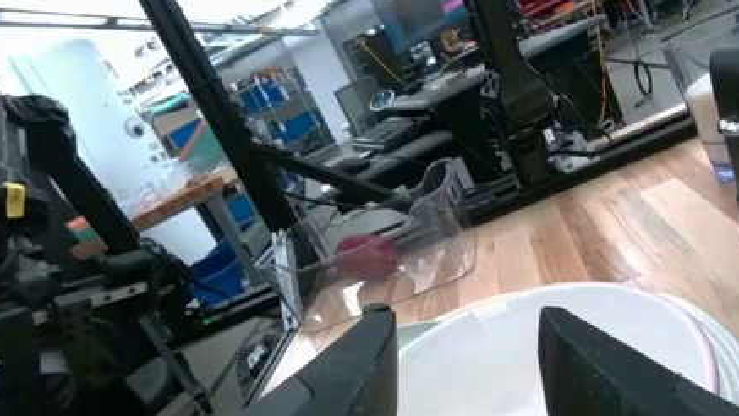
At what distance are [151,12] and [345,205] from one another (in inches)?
15.32

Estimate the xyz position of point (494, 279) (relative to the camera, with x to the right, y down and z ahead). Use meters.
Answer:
(0.141, 0.080, 0.598)

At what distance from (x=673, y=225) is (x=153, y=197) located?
9.211 feet

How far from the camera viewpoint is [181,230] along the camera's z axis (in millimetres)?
3220

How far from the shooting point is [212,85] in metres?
0.818

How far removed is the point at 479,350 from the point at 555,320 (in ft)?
0.796

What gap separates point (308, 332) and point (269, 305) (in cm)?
22.7

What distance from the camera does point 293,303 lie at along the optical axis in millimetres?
767

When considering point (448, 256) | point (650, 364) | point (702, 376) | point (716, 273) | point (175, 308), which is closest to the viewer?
point (650, 364)

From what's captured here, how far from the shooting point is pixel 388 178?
49.20 inches

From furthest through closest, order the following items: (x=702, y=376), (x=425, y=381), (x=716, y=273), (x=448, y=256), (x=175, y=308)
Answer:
(x=175, y=308), (x=448, y=256), (x=716, y=273), (x=425, y=381), (x=702, y=376)

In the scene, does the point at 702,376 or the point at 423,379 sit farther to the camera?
the point at 423,379

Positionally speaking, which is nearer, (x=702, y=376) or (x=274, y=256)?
(x=702, y=376)

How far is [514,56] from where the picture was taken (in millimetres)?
668

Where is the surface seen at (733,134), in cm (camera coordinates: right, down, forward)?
(21.8, -4.4, 31.0)

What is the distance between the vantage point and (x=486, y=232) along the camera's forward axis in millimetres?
758

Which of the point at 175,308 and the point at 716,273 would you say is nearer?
the point at 716,273

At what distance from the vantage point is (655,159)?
0.713m

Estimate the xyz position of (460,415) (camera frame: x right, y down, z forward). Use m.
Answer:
(0.055, 0.124, 0.317)

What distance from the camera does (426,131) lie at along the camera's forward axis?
54.03 inches

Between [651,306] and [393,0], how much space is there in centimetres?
152.9

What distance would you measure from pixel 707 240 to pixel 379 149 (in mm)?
1000

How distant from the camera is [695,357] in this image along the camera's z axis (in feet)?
0.679
